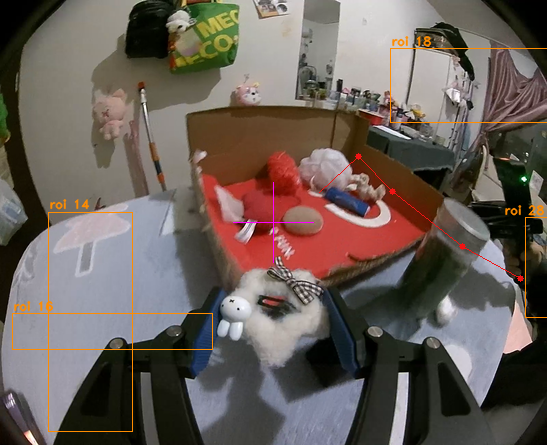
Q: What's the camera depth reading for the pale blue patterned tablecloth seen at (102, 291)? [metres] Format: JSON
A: {"value_m": 0.176}
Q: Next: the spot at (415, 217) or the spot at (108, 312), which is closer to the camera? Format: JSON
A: {"value": "spot at (108, 312)"}
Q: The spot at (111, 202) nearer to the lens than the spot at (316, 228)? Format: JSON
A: {"value": false}
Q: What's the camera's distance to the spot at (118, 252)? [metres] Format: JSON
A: {"value_m": 0.222}
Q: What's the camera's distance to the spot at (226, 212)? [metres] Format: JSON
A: {"value_m": 0.245}
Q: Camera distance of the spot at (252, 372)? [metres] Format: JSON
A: {"value_m": 0.145}
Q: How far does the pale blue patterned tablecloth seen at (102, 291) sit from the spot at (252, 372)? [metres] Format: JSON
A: {"value_m": 0.189}
